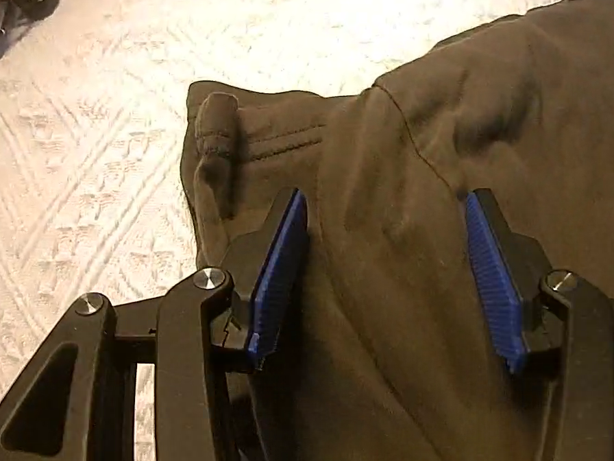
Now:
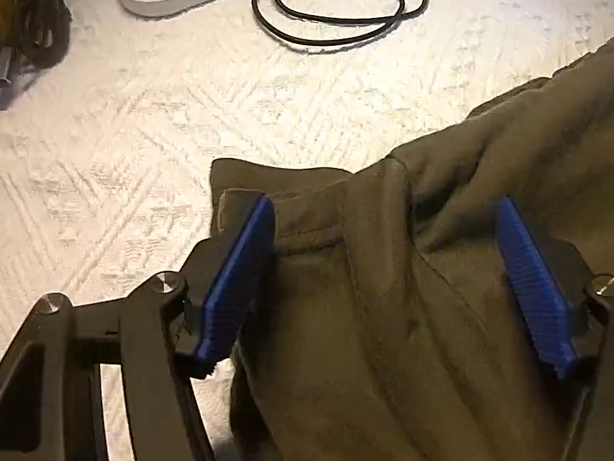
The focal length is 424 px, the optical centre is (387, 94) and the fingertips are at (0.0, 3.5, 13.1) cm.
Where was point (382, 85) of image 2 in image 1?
[348, 21]
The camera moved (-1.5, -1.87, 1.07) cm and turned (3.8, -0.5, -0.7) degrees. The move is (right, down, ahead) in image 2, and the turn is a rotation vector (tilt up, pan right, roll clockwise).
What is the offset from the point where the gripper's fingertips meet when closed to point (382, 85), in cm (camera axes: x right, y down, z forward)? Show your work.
Same point in image 1: (348, 21)
Lens distortion: small
Corrected for the turn = (348, 21) rotated by (-3.8, 0.5, 0.7) degrees = (353, 49)
Disparity in y = 49 - 85 = -36 px
Pixels from centre = 49 - 94 = -45 px
Depth = (focal length × move down - pixels from centre × move ahead) / disparity = (424 × (-1.87) - (-45) × 1.07) / (-36) = (-792.88 - (-48.15)) / (-36) = -744.73 / (-36) = 20.7 cm
Right of the camera = (x - centre x) × depth / focal length = (382 - 387) × 20.7 / 424 = -0.2 cm
Down from the camera = (y - centre y) × depth / focal length = (85 - 94) × 20.7 / 424 = -0.4 cm
Offset = (right, down, depth) - fingertips = (-0.2, -0.4, 20.7) - (0.0, 3.5, 13.1) = (-0.2, -3.9, 7.6) cm
Between the fingers? no
